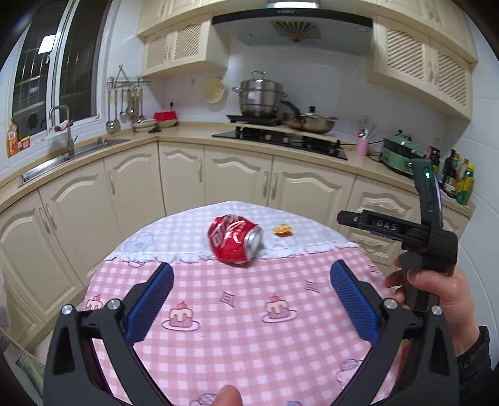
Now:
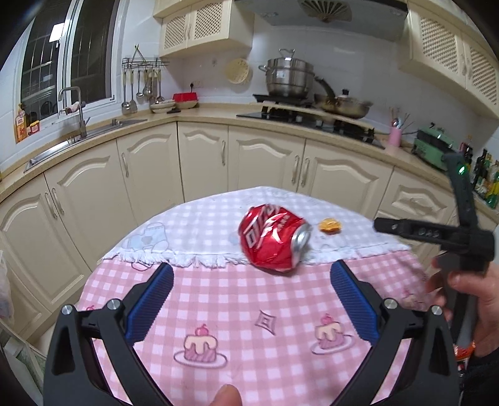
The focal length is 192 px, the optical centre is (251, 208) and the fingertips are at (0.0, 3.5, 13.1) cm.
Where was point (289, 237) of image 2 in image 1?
[243, 238]
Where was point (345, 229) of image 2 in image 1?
[296, 232]
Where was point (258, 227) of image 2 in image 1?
[222, 232]
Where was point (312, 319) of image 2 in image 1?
[262, 298]
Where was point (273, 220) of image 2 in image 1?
[233, 227]
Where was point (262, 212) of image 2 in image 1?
[224, 220]
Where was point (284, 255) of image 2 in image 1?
[240, 251]
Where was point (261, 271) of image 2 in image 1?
[225, 264]
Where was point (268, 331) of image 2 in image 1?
[229, 305]
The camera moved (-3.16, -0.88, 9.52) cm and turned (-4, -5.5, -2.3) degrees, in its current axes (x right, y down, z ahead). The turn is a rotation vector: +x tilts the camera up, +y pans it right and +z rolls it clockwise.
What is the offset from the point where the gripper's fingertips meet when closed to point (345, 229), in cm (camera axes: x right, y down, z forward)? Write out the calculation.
In image 1: (296, 232)
Lens distortion: too large to triangulate
Depth by eye ≈ 33.2 cm
Right of the camera ≈ 17.8 cm
Down from the camera ≈ 4.0 cm
Offset = (right, down, depth) − fingertips = (17.8, 4.0, 33.2) − (0.0, 3.5, 13.1) = (17.8, 0.5, 20.1) cm
Between the fingers? no
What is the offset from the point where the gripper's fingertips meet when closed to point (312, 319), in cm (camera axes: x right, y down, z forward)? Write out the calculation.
In image 1: (262, 298)
Lens distortion: too large to triangulate
Depth by eye ≈ 19.1 cm
Right of the camera ≈ 7.1 cm
Down from the camera ≈ 13.1 cm
Offset = (right, down, depth) − fingertips = (7.1, 13.1, 19.1) − (0.0, 3.5, 13.1) = (7.1, 9.6, 6.0) cm
Between the fingers? no
